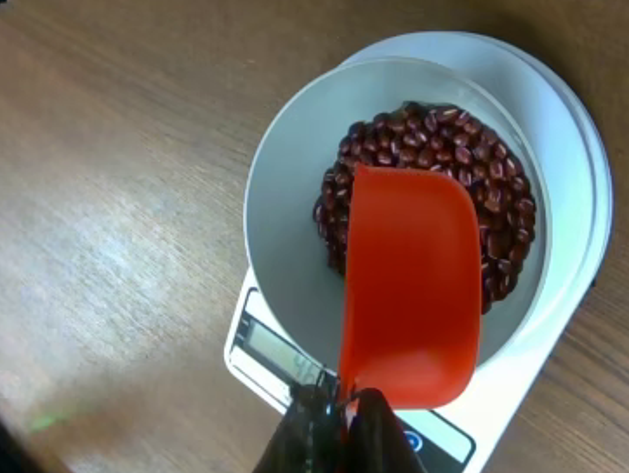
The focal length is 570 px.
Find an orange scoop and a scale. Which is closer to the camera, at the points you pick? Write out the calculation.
Orange scoop: pixel (414, 254), depth ≈ 10.8 cm
Scale: pixel (452, 433), depth ≈ 26.1 cm
Compare the depths: 10.8 < 26.1
Closer to the camera: orange scoop
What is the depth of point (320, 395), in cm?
8.8
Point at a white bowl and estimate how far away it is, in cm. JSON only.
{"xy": [364, 89], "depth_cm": 22.1}
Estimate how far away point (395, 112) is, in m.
0.238
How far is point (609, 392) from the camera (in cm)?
24.8
